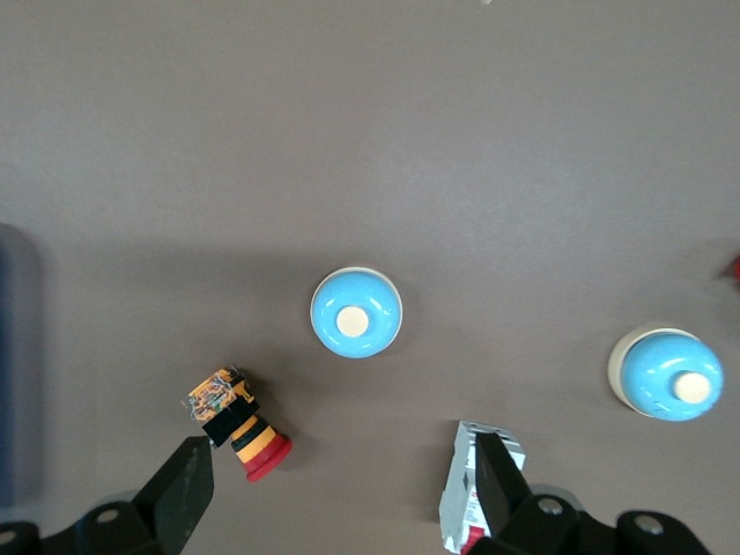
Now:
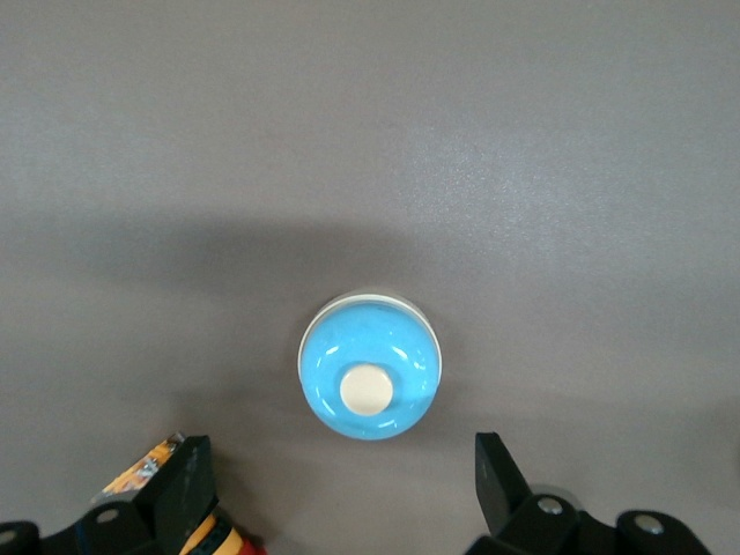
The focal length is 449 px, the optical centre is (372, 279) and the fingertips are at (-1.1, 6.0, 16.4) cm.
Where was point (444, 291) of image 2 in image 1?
[404, 265]
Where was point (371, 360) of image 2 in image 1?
[355, 304]
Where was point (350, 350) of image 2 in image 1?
[342, 299]
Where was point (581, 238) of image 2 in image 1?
[491, 229]
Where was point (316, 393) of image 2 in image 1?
[322, 329]
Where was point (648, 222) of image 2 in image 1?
[533, 218]
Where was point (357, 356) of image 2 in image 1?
[346, 302]
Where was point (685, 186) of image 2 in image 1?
[555, 194]
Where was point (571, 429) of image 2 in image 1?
[492, 355]
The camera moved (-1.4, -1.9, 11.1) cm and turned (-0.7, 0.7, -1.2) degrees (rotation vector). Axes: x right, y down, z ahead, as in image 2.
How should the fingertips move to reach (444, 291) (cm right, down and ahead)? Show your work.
Match in image 1: (404, 265)
Lens distortion: small
Corrected for the turn = (404, 265) rotated by (0.7, -0.7, 1.2) degrees = (399, 260)
Parallax in x = 399 - 444 = -45 px
Pixels from centre = 399 - 372 = 27 px
Depth = (focal length * move right - pixels from centre * move ahead) / parallax = (449 * (-1.4) - 27 * 11.1) / (-45) = (-628.6 - 299.7) / (-45) = -928.3 / (-45) = 20.6 cm
Right of the camera = (x - centre x) * depth / focal length = (444 - 372) * 20.6 / 449 = 3.3 cm
Down from the camera = (y - centre y) * depth / focal length = (291 - 279) * 20.6 / 449 = 0.6 cm
From the fingertips = (right, down, depth) - fingertips = (3.3, 0.6, 20.6) - (-1.1, 6.0, 16.4) = (4.4, -5.4, 4.2) cm
Between the fingers? no
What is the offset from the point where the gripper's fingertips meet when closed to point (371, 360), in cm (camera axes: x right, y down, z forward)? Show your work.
Match in image 1: (355, 304)
Lens distortion: small
Corrected for the turn = (355, 304) rotated by (0.7, -0.7, 1.2) degrees = (349, 298)
Parallax in y = 298 - 360 = -62 px
Pixels from centre = 298 - 279 = 19 px
Depth = (focal length * move down - pixels from centre * move ahead) / parallax = (449 * (-1.9) - 19 * 11.1) / (-62) = (-853.1 - 210.9) / (-62) = -1064 / (-62) = 17.2 cm
Right of the camera = (x - centre x) * depth / focal length = (371 - 372) * 17.2 / 449 = 0.0 cm
Down from the camera = (y - centre y) * depth / focal length = (360 - 279) * 17.2 / 449 = 3.1 cm
From the fingertips = (right, down, depth) - fingertips = (0.0, 3.1, 17.2) - (-1.1, 6.0, 16.4) = (1.1, -2.9, 0.8) cm
Between the fingers? no
